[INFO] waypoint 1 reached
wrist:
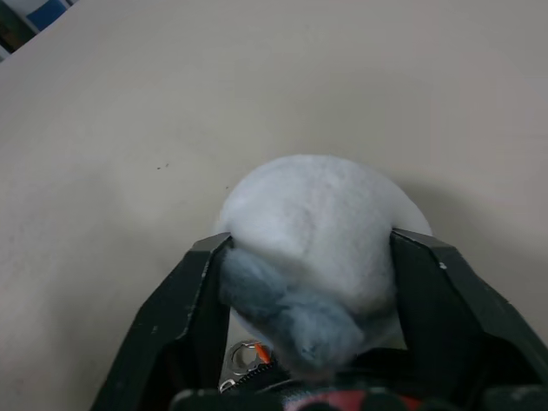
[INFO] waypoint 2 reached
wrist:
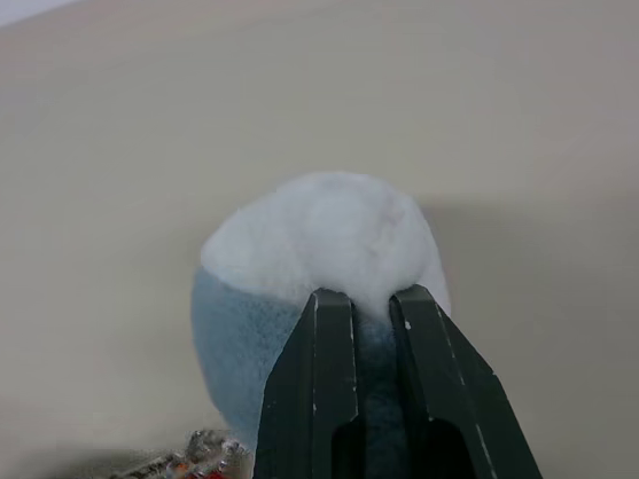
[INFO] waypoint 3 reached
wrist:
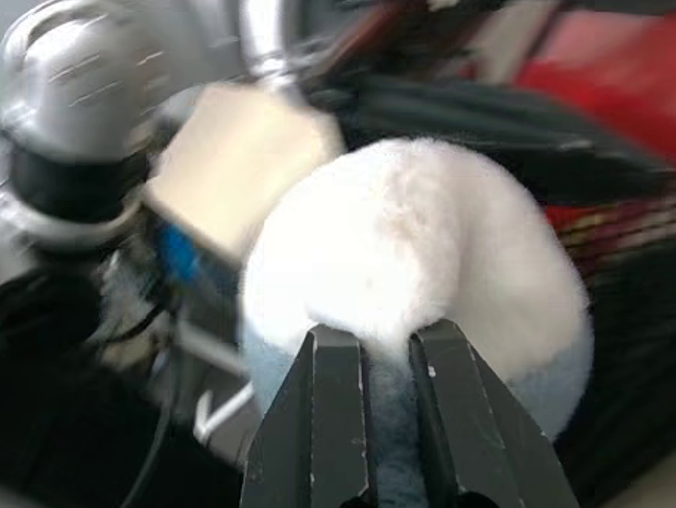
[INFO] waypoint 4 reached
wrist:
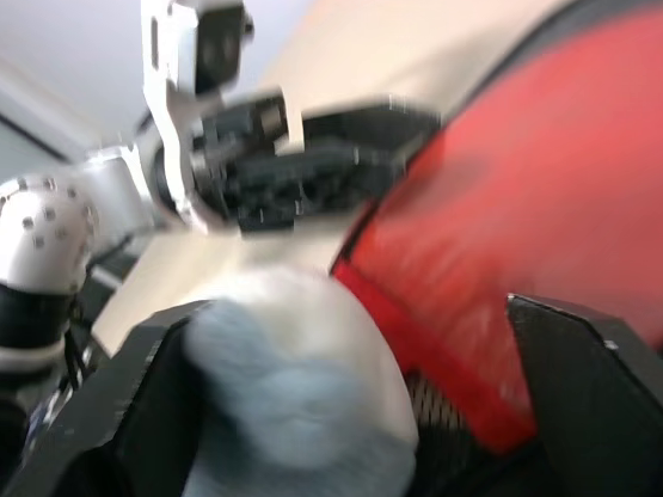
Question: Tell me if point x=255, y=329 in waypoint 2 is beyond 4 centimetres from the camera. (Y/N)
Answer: Y.

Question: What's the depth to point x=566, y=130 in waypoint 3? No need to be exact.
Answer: 12 centimetres.

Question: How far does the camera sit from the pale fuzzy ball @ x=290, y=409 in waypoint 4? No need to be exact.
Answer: About 8 centimetres.

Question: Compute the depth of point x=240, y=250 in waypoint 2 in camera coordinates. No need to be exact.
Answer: Approximately 11 centimetres.

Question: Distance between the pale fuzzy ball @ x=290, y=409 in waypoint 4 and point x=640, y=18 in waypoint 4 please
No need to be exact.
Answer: approx 20 centimetres

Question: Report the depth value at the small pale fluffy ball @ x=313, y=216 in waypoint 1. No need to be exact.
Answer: The small pale fluffy ball @ x=313, y=216 in waypoint 1 sits about 9 centimetres away.

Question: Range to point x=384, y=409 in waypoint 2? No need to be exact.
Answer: 8 centimetres.

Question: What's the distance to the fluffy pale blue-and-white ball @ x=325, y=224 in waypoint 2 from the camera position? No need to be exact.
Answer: Roughly 10 centimetres.

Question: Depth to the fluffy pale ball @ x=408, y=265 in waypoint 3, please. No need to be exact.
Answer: I'd estimate 9 centimetres.

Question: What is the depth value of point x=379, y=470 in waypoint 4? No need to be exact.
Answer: Somewhere near 8 centimetres.

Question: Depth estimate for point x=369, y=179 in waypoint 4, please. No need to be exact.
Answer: Around 21 centimetres.

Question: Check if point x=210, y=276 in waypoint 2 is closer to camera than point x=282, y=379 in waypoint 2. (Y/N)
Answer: N.

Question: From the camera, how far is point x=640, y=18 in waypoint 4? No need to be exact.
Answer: Approximately 19 centimetres.

